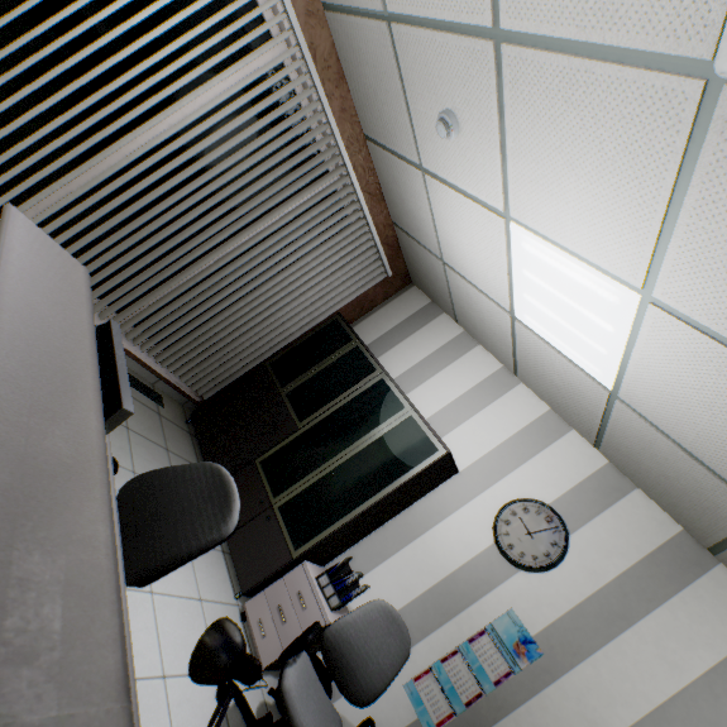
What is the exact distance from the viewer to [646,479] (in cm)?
311

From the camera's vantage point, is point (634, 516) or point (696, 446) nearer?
point (696, 446)

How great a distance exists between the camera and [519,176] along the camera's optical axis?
2349 mm

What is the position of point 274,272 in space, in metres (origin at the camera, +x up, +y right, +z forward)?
(0.94, -0.93, 4.24)

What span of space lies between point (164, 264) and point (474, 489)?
3503 mm

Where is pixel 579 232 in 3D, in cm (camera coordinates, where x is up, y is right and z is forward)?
(69, 114, 219)

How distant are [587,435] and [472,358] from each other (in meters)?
1.40

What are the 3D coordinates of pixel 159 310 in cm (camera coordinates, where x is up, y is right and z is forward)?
(55, -215, 425)

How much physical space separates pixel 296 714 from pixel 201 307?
343 cm

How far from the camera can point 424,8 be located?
2.22 metres

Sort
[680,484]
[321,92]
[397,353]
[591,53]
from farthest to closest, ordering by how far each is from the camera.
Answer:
1. [397,353]
2. [321,92]
3. [680,484]
4. [591,53]

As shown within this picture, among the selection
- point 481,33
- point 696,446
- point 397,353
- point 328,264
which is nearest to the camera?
point 481,33

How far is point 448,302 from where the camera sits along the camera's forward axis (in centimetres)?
468

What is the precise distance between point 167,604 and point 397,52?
3.91 meters

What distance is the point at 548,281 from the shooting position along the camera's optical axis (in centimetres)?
270

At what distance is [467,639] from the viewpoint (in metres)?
3.10

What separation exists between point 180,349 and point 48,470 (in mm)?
3765

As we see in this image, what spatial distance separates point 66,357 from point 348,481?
9.04 ft

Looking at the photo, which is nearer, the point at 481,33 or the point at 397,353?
the point at 481,33

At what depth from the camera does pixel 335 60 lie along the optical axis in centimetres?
346

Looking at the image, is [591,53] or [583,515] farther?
[583,515]

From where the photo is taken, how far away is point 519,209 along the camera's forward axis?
8.28 feet

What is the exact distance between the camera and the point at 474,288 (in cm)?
380
